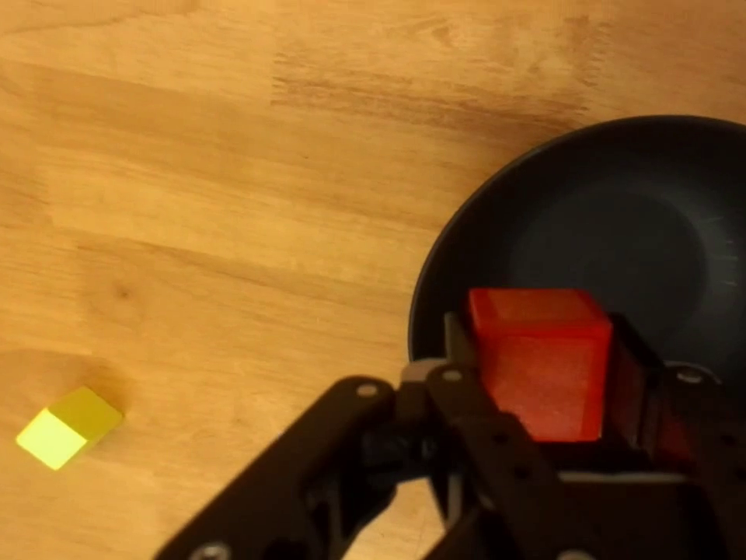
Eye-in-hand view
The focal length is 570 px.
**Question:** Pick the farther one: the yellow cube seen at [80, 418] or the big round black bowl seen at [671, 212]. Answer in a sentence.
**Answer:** The yellow cube is farther.

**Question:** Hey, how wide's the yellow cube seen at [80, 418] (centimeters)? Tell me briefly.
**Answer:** About 3.0 cm, judging by the image.

